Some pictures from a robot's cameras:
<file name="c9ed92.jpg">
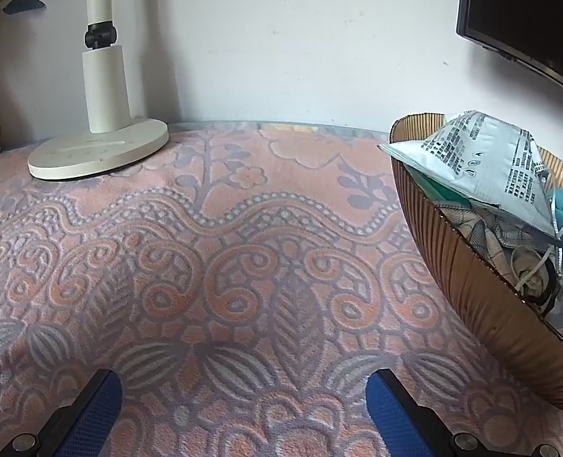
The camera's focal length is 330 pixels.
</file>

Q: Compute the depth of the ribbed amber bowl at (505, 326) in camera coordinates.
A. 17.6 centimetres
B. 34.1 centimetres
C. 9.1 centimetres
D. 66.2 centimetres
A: C
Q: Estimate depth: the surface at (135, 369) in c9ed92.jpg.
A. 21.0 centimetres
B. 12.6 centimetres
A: B
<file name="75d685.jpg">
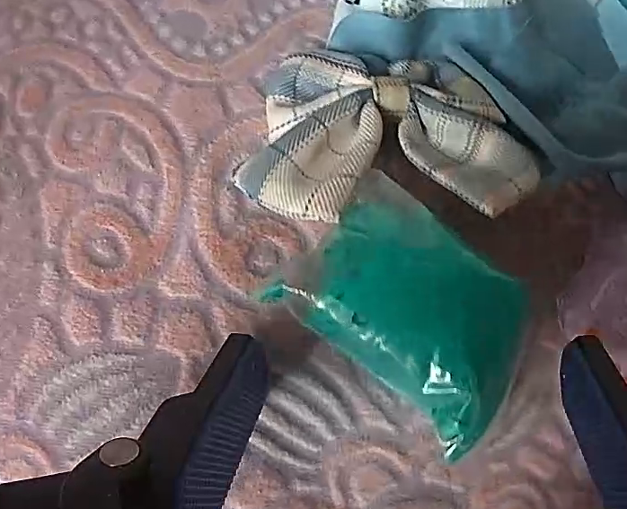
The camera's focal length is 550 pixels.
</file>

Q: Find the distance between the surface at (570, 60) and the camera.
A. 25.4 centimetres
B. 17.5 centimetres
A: B
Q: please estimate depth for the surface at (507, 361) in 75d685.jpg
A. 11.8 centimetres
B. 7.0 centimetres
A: A
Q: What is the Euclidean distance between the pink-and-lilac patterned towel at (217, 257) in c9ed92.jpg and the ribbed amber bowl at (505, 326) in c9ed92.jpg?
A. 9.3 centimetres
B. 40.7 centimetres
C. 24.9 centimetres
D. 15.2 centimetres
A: D
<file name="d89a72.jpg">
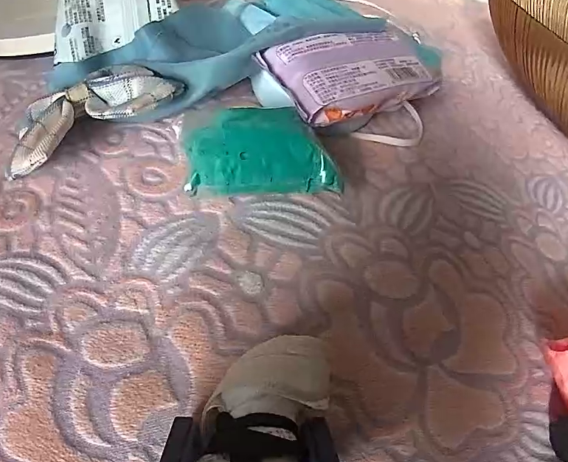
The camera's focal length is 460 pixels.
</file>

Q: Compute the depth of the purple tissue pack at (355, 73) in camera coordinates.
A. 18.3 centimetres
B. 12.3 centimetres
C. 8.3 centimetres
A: A
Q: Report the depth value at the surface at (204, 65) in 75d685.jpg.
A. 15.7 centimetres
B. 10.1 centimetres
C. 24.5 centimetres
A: A
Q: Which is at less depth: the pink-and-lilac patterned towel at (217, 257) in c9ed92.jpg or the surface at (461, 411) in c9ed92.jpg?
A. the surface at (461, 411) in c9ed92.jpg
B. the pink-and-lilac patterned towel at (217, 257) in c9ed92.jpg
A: A
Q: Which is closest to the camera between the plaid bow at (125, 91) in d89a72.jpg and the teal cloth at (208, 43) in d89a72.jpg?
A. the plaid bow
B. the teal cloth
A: A
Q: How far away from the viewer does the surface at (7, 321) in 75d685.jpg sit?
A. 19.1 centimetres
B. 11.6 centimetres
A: B
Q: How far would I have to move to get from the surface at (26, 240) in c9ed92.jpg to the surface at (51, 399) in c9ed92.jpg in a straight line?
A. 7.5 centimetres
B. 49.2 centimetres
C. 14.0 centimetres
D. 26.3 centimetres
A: C
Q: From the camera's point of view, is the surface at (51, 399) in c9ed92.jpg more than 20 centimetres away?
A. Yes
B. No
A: B
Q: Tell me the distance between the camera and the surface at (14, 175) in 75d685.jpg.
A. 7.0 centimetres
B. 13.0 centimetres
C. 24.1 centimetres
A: B
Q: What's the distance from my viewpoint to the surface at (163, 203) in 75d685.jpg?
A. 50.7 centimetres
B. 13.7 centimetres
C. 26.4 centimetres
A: B
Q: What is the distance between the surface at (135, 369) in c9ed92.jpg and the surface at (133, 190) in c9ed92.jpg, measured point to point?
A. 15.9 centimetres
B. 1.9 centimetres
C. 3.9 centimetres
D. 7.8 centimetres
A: A
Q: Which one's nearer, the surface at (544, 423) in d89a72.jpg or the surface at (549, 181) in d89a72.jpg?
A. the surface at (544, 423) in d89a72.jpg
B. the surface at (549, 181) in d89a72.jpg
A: A
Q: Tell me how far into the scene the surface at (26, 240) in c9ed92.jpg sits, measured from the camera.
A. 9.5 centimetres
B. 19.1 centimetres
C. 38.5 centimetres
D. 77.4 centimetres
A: B
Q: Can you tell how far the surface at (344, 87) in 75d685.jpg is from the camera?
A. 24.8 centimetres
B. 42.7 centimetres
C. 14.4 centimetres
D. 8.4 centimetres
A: C
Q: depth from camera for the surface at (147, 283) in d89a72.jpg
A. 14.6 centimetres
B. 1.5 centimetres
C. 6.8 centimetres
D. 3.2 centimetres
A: A
